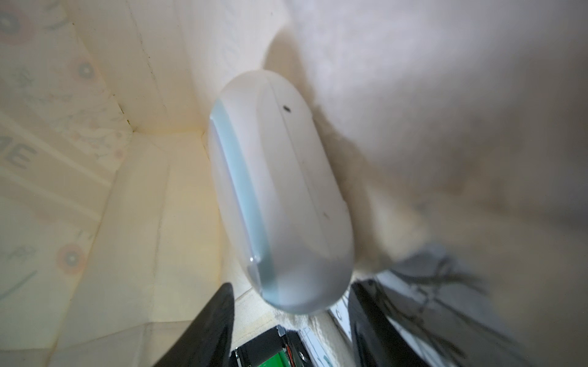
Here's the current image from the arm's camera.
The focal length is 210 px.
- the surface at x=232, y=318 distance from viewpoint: 94 mm
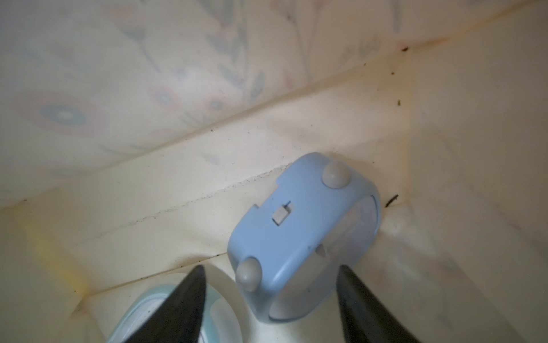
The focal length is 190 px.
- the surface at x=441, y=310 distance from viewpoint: 136 mm
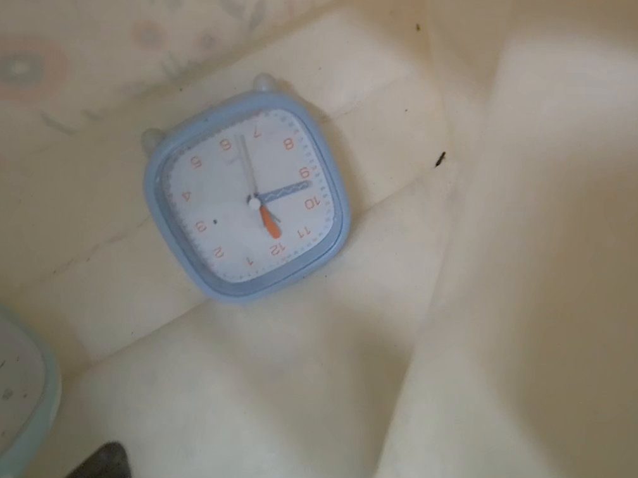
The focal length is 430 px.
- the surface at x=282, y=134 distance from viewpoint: 274 mm
